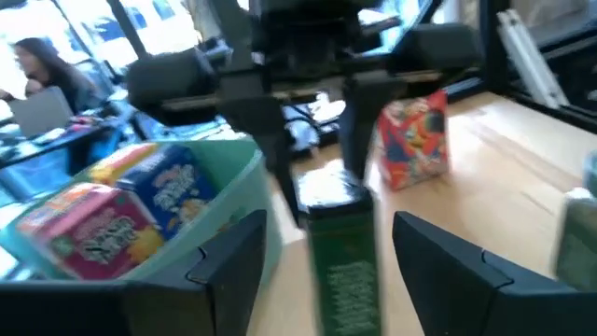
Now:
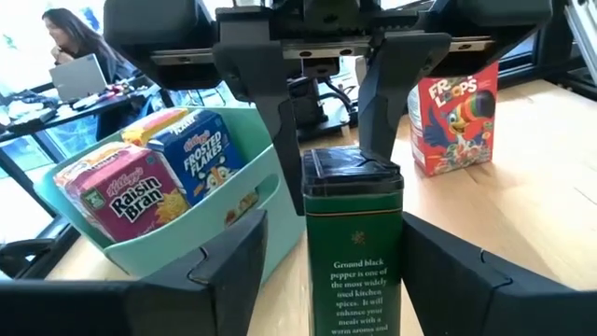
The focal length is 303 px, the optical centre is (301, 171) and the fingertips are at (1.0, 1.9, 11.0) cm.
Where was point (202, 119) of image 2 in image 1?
[172, 153]
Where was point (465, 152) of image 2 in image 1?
[425, 166]
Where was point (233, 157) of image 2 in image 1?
[205, 188]
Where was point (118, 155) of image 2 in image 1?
[87, 197]
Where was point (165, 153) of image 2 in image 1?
[136, 191]
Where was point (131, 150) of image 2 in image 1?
[100, 191]
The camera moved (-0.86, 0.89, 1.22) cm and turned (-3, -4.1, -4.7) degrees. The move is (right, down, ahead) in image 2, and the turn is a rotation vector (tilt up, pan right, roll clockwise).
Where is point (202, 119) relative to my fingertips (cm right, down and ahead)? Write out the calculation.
In image 1: (172, 153)
Lens distortion: small
With the camera's turn undone = (172, 153) rotated by (3, 4.1, 4.7) degrees = (199, 128)
Parallax in y = 128 - 119 = 9 px, too small to triangulate
Depth by eye ~ 31.2 cm
Right of the camera = (x - centre x) * depth / focal length = (202 - 301) * 31.2 / 303 = -10.2 cm
Down from the camera = (y - centre y) * depth / focal length = (119 - 171) * 31.2 / 303 = -5.4 cm
From the fingertips = (right, down, depth) - fingertips = (-10.2, -5.4, 31.2) - (1.0, 1.9, 11.0) = (-11.2, -7.3, 20.2) cm
Is that point where the fingertips would close? no
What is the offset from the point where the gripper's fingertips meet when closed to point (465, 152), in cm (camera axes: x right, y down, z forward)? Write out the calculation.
In image 1: (425, 166)
Lens distortion: small, but there's too little parallax to triangulate reliably
Depth by eye ~ 31.6 cm
Right of the camera ~ 17.3 cm
Down from the camera ~ -1.9 cm
From the fingertips = (right, down, depth) - fingertips = (17.3, -1.9, 31.6) - (1.0, 1.9, 11.0) = (16.3, -3.8, 20.6) cm
Is that point where the fingertips would close? no
